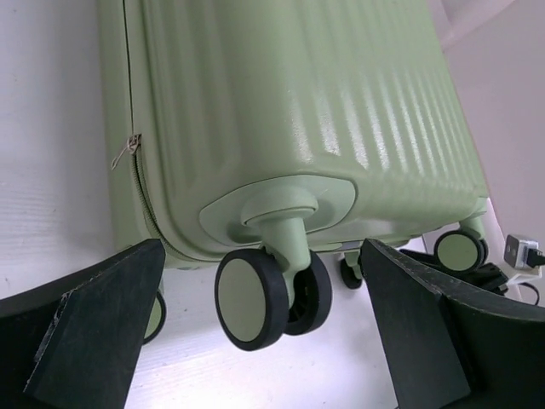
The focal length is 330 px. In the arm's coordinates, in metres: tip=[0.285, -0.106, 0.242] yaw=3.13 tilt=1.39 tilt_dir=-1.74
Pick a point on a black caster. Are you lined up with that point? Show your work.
Black caster: pixel (157, 317)
Going straight down, the gripper lands at: (106, 310)
Error right in the image ~ 0.039 m
Error up in the image ~ -0.007 m
Image right, in the arm's axes = (cos(yaw), sin(yaw)) = (cos(3.13), sin(3.13)) = (-1.000, 0.012)
Image up, in the arm's axes = (-sin(yaw), cos(yaw)) = (-0.012, -1.000)
Move = error right * image right + error up * image up = 0.039 * (-1.000, 0.012) + (-0.007) * (-0.012, -1.000) = (-0.039, 0.007) m
New position = tip + move = (0.285, -0.106) + (-0.039, 0.007) = (0.246, -0.099) m
Length of the move = sqrt((-0.039)**2 + 0.007**2) = 0.040 m
Lined up (within 0.02 m)? 0.040 >= 0.02, so no
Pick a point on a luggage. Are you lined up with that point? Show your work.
Luggage: pixel (283, 128)
Going straight down, the gripper lands at: (106, 310)
Error right in the image ~ 0.011 m
Error up in the image ~ 0.070 m
Image right, in the arm's axes = (cos(yaw), sin(yaw)) = (cos(3.13), sin(3.13)) = (-1.000, 0.012)
Image up, in the arm's axes = (-sin(yaw), cos(yaw)) = (-0.012, -1.000)
Move = error right * image right + error up * image up = 0.011 * (-1.000, 0.012) + 0.070 * (-0.012, -1.000) = (-0.012, -0.070) m
New position = tip + move = (0.285, -0.106) + (-0.012, -0.070) = (0.273, -0.176) m
Length of the move = sqrt((-0.012)**2 + (-0.070)**2) = 0.071 m
Lined up (within 0.02 m)? 0.071 >= 0.02, so no
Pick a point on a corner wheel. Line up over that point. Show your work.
Corner wheel: pixel (461, 253)
Going straight down, the gripper lands at: (106, 310)
Error right in the image ~ 0.363 m
Error up in the image ~ 0.082 m
Image right, in the arm's axes = (cos(yaw), sin(yaw)) = (cos(3.13), sin(3.13)) = (-1.000, 0.012)
Image up, in the arm's axes = (-sin(yaw), cos(yaw)) = (-0.012, -1.000)
Move = error right * image right + error up * image up = 0.363 * (-1.000, 0.012) + 0.082 * (-0.012, -1.000) = (-0.364, -0.078) m
New position = tip + move = (0.285, -0.106) + (-0.364, -0.078) = (-0.079, -0.184) m
Length of the move = sqrt((-0.364)**2 + (-0.078)**2) = 0.372 m
Lined up before moving (within 0.02 m)? 0.372 >= 0.02, so no
